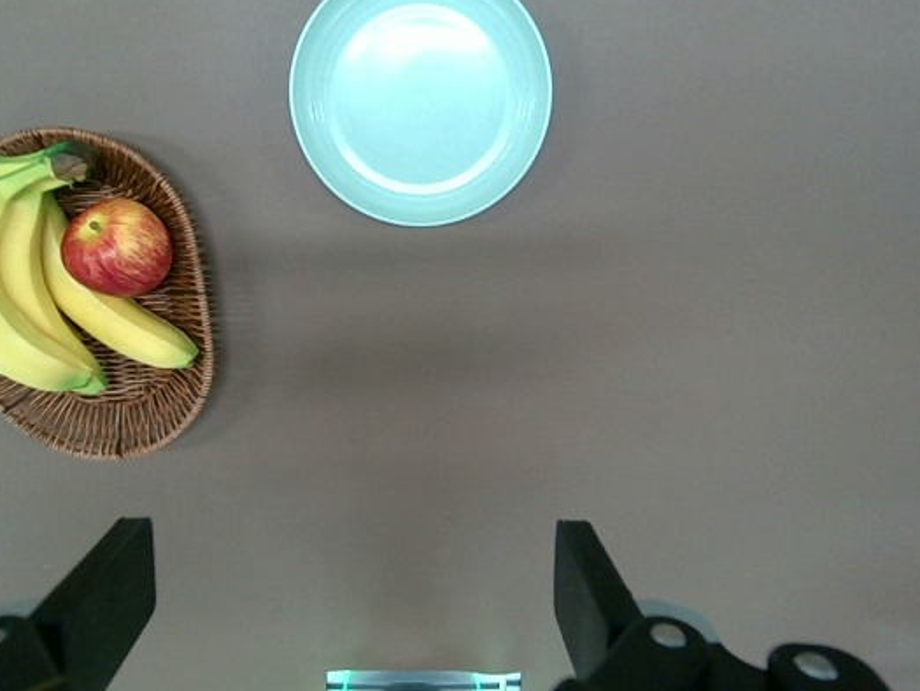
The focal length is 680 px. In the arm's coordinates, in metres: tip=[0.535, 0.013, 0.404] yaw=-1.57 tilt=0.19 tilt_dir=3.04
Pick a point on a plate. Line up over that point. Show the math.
Plate: pixel (419, 76)
Spot straight below the gripper: (395, 220)
Offset right in the picture: about 0.020 m
Offset up in the picture: about 0.110 m
Picture right, in the arm's axes = (cos(yaw), sin(yaw)) = (cos(-1.57), sin(-1.57)) = (0.001, -1.000)
Picture up, in the arm's axes = (-sin(yaw), cos(yaw)) = (1.000, 0.001)
Move = offset right * picture right + offset up * picture up = 0.020 * (0.001, -1.000) + 0.110 * (1.000, 0.001) = (0.110, -0.020) m
Goal = tip + move = (0.535, 0.013) + (0.110, -0.020) = (0.645, -0.007) m
Distance to move = sqrt(0.110^2 + (-0.020)^2) = 0.112 m
Lined up already (within 0.02 m)? 0.112 >= 0.02, so no
